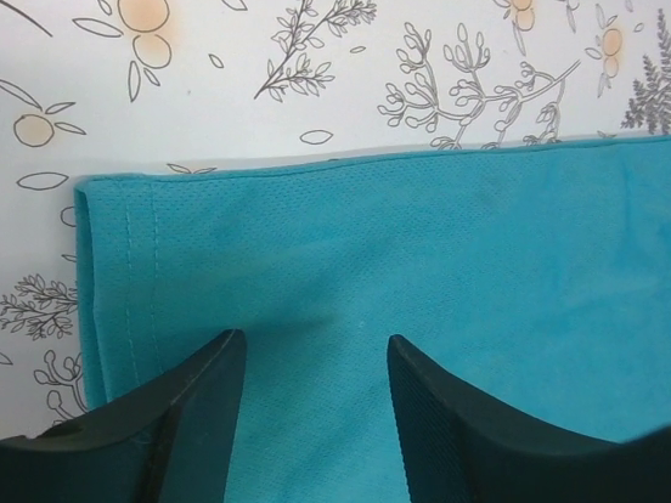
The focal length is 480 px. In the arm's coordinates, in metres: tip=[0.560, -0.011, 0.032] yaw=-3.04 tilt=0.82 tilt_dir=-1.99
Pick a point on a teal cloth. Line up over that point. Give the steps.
Teal cloth: pixel (548, 269)
Where the gripper would land: (293, 331)
Gap right in the image ~ 0.123 m
Gap up in the image ~ 0.013 m
Image right, in the arm's axes = (cos(yaw), sin(yaw)) = (cos(-3.04), sin(-3.04)) = (-0.995, -0.101)
Image up, in the arm's axes = (-sin(yaw), cos(yaw)) = (0.101, -0.995)
Move = gap right * image right + gap up * image up = 0.123 * (-0.995, -0.101) + 0.013 * (0.101, -0.995) = (-0.121, -0.025) m
Target = tip + move = (0.560, -0.011) + (-0.121, -0.025) = (0.439, -0.036) m
Length of the move = sqrt((-0.121)**2 + (-0.025)**2) = 0.124 m
Lined up before the move (within 0.02 m)? 0.124 >= 0.02, so no
